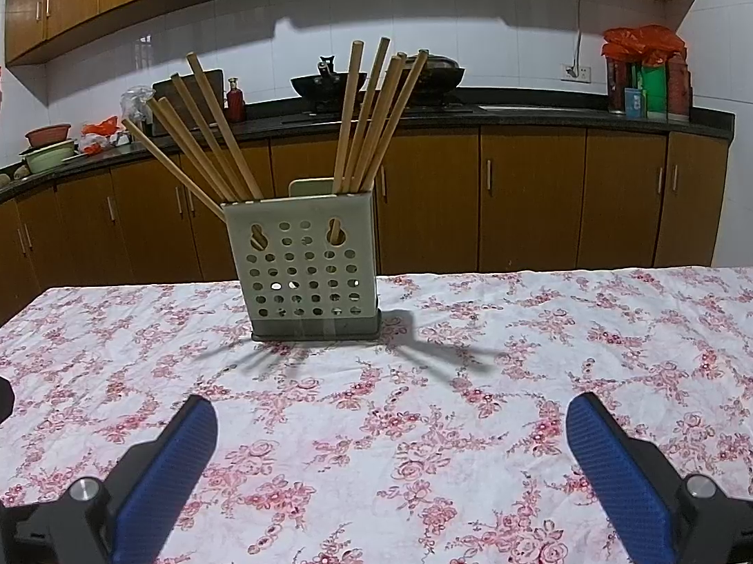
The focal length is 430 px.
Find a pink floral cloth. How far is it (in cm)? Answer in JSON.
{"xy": [393, 543], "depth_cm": 20.8}
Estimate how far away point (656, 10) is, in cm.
160.1
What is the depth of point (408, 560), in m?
0.197
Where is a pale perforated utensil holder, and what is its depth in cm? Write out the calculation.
Pixel: (305, 285)
Endpoints: (296, 181), (306, 340)
Apparent size = √((306 − 296)² + (340 − 181)²) = 159 px
Real size ≈ 15.6 cm
Depth = focal length × real size / apparent size = 430 × 15.6 / 159 = 42.2 cm
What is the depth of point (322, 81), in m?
1.488
